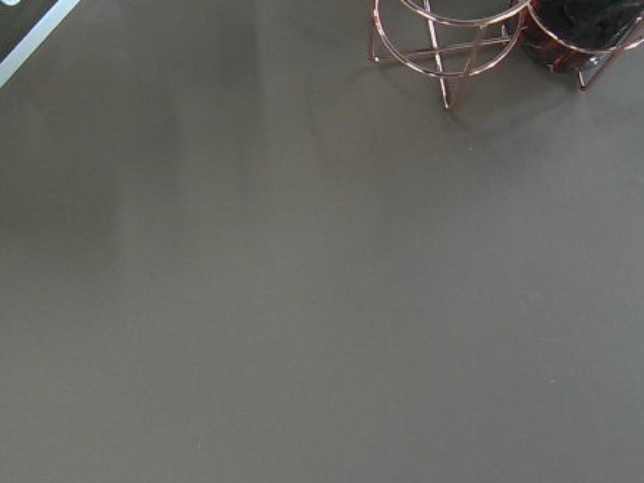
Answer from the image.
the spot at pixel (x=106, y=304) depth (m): 0.43
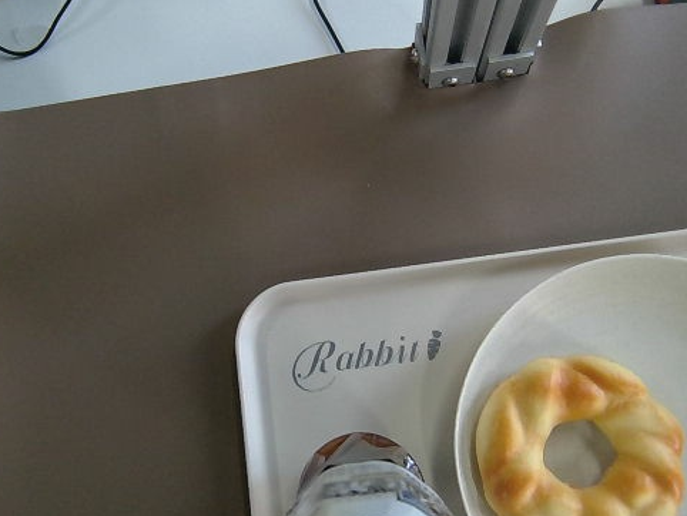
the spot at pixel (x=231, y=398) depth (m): 0.38
